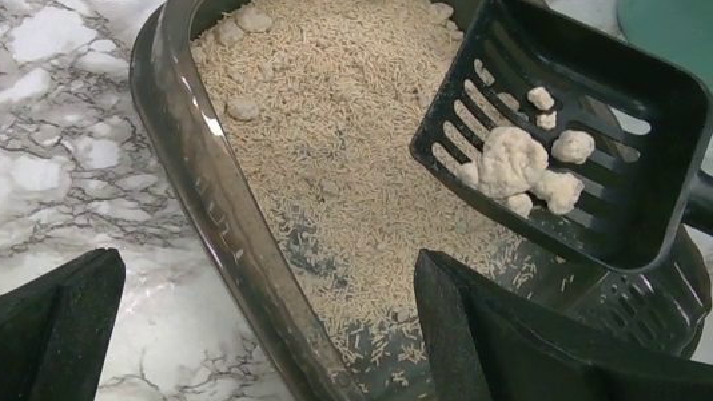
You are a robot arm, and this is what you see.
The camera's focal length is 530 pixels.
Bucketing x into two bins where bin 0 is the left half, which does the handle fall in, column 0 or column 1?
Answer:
Column 1
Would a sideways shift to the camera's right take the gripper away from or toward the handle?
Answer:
Toward
